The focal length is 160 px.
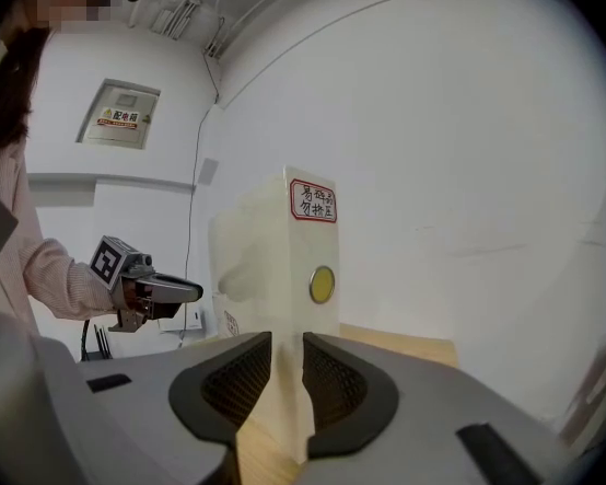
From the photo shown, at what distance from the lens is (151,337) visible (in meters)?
0.68

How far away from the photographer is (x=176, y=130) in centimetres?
82.8

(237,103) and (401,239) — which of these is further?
(237,103)

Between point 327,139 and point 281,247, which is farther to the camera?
point 327,139

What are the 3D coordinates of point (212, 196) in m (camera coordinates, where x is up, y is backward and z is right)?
(0.318, -1.013, -0.611)

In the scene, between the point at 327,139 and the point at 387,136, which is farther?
the point at 327,139

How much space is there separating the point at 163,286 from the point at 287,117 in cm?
77.5

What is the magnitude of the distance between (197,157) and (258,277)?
1.25 m

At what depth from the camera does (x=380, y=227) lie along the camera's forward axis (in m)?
0.45

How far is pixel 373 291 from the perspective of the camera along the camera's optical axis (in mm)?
457

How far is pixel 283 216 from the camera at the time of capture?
10.6 cm

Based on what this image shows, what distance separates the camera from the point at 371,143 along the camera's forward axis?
451 millimetres

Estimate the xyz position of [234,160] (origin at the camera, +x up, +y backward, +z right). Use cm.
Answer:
(48.4, -86.3, -39.3)

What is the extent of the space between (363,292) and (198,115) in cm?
155.3

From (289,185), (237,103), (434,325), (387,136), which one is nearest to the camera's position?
(289,185)

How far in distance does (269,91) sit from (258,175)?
498mm

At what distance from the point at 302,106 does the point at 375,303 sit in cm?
78.9

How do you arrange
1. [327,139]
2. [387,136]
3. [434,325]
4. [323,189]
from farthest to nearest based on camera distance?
[327,139]
[387,136]
[434,325]
[323,189]

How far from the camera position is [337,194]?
0.52 m

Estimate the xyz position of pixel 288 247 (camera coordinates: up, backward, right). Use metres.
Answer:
(-0.003, -0.104, -0.009)

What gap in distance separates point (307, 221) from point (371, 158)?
463 mm

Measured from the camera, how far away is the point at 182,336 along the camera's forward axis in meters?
0.80

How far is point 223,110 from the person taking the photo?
3.215 ft
